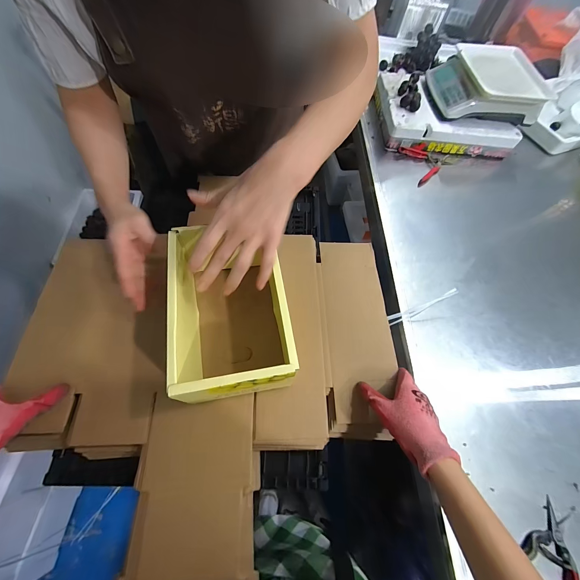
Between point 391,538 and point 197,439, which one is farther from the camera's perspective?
point 391,538

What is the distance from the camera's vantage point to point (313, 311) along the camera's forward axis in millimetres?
460

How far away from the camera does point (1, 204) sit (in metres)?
1.04

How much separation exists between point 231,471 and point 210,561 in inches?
3.56

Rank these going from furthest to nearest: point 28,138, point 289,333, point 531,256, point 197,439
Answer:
point 28,138, point 531,256, point 197,439, point 289,333

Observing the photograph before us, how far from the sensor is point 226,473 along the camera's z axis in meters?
0.35

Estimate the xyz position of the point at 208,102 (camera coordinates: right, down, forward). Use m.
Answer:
(-0.136, -0.314, 0.460)

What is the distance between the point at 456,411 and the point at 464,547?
11.69 inches

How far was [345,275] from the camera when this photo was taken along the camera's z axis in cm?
49.8

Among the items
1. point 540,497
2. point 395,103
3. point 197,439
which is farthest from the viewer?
point 395,103

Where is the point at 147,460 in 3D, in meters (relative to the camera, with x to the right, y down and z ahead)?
(-0.185, 0.222, 0.358)

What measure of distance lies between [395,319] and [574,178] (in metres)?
1.01

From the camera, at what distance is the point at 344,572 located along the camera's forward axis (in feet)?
1.41

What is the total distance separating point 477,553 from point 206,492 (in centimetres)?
29.4

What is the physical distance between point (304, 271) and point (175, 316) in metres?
0.24

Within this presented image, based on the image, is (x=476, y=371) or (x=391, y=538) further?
(x=391, y=538)

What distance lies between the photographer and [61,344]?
1.528ft

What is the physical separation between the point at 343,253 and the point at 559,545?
58.5cm

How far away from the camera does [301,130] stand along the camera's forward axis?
31.6 cm

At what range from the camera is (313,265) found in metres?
0.51

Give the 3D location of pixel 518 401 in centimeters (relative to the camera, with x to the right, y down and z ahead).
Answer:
(44.7, 21.7, 53.8)

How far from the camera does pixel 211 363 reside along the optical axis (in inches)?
16.13

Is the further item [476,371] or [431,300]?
[431,300]
